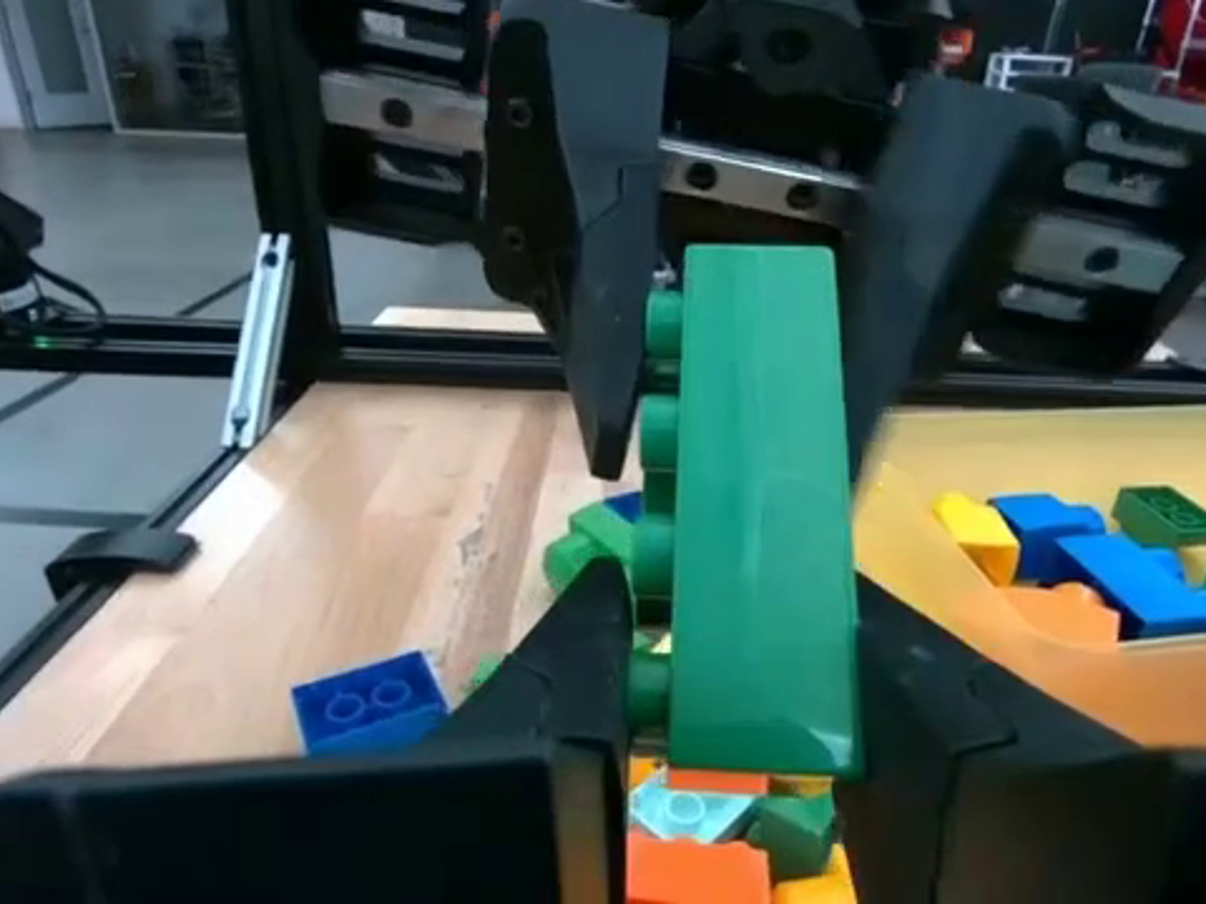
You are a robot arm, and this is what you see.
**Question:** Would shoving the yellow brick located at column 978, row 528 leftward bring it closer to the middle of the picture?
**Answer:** yes

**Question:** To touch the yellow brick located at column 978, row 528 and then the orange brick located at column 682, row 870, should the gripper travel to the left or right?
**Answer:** left

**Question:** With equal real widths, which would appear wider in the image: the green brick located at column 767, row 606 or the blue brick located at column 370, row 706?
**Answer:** the green brick

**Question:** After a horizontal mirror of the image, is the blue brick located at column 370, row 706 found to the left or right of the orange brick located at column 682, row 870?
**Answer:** right

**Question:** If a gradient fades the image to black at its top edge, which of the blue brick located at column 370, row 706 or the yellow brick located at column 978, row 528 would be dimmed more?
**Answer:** the yellow brick

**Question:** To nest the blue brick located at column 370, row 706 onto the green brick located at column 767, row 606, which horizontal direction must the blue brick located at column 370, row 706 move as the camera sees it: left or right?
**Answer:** right

